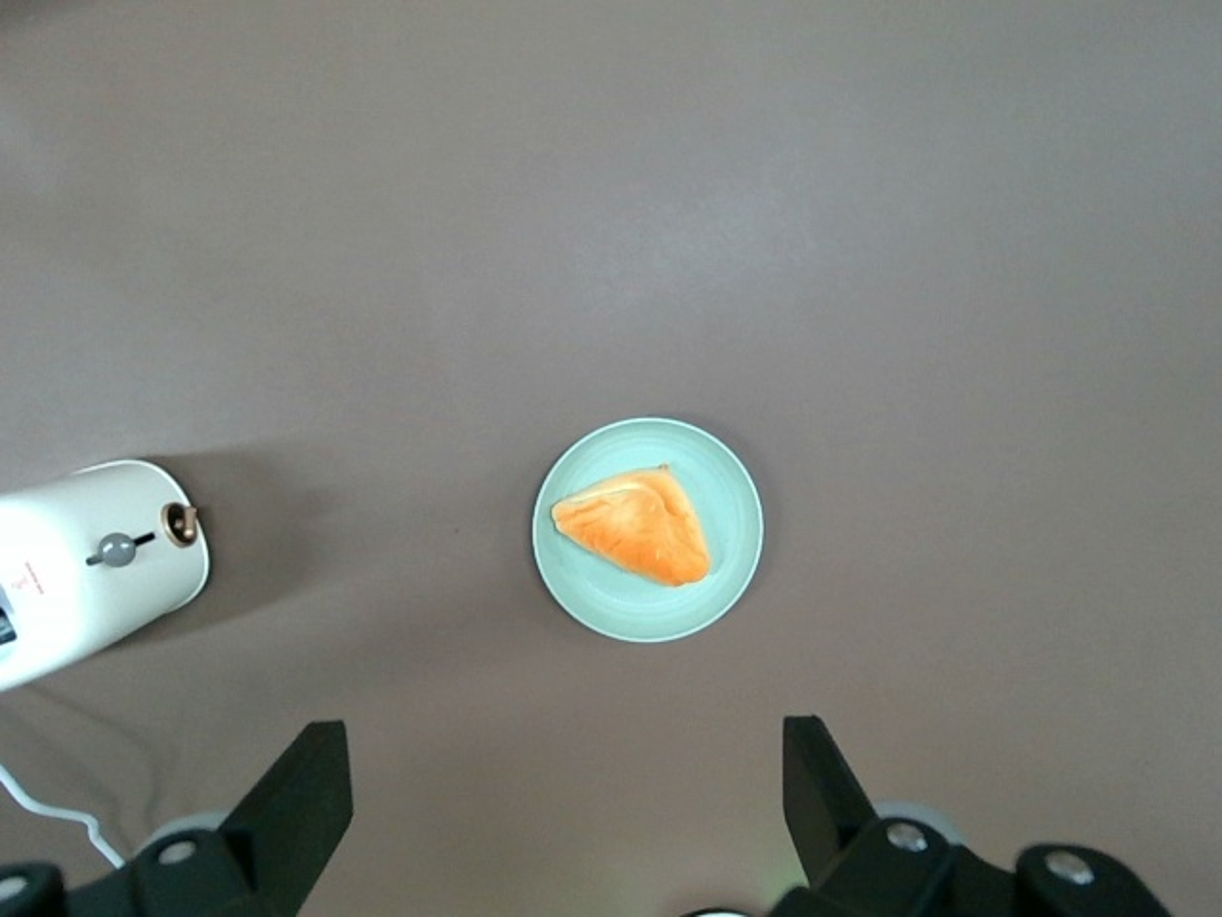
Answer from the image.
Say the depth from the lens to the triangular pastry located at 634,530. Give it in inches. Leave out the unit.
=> 24.2
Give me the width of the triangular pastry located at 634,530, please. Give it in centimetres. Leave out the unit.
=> 9.9
